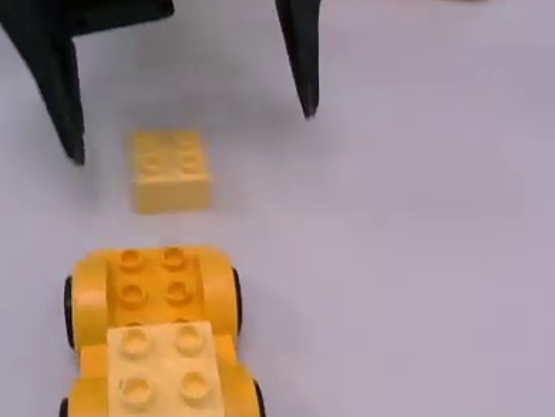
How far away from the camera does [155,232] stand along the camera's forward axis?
245 mm

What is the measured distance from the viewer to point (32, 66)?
21.2 cm

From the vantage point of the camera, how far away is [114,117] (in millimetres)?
299

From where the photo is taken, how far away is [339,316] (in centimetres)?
22.8

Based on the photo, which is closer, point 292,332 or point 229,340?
point 229,340

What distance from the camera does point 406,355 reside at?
0.219 metres

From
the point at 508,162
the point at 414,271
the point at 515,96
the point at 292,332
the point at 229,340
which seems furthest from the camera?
the point at 515,96

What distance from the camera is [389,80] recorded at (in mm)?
366

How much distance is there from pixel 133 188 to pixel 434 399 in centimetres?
16.1

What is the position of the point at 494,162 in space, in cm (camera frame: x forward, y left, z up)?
(32.0, -12.0, 2.5)

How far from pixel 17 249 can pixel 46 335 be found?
0.046m

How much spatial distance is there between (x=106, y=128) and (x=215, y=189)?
71mm

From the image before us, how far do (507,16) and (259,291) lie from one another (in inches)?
13.77

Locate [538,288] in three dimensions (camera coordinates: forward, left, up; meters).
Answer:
(0.256, -0.119, -0.037)

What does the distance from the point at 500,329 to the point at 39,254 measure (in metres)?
0.196

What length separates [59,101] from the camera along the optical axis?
21.6 centimetres

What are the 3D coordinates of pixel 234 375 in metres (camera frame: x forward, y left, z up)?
(0.166, 0.013, -0.051)

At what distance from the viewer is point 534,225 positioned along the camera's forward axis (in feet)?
0.941

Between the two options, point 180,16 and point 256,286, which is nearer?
point 256,286

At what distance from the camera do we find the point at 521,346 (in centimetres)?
23.0

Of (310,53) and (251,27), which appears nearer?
(310,53)

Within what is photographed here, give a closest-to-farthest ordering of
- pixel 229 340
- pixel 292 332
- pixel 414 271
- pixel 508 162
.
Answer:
pixel 229 340, pixel 292 332, pixel 414 271, pixel 508 162

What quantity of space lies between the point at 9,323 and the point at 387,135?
0.718ft
